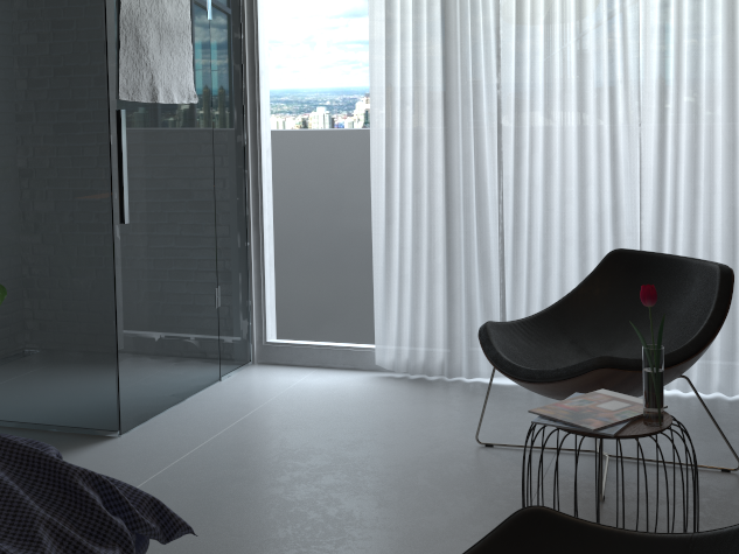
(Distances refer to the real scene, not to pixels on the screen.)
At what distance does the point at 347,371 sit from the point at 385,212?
2.66 feet

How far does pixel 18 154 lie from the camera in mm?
4058

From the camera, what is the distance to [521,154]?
452 cm

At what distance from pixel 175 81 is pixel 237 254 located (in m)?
1.00

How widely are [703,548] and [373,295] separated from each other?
320 cm

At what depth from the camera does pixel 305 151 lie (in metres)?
5.01

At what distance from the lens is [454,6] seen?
4.56 m

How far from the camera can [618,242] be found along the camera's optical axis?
4.44m

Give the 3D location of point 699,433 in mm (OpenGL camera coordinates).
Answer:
(1252, -588, -3973)

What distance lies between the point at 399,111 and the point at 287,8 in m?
0.79

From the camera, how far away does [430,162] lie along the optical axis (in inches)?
184

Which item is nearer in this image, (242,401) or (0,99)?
(0,99)

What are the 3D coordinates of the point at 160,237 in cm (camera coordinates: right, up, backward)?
(-87, 17, -430)

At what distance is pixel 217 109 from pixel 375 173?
789 millimetres

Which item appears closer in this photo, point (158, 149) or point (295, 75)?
point (158, 149)

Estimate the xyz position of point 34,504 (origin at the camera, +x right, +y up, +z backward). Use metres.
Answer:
(-0.58, -0.39, -1.86)

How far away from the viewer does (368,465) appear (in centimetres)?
371

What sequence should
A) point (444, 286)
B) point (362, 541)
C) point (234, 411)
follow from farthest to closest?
point (444, 286) → point (234, 411) → point (362, 541)

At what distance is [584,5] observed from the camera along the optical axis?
4.33 m

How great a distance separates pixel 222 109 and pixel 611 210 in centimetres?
183

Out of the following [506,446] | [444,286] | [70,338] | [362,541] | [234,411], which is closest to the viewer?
[362,541]

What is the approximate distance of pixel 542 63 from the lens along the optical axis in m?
4.48
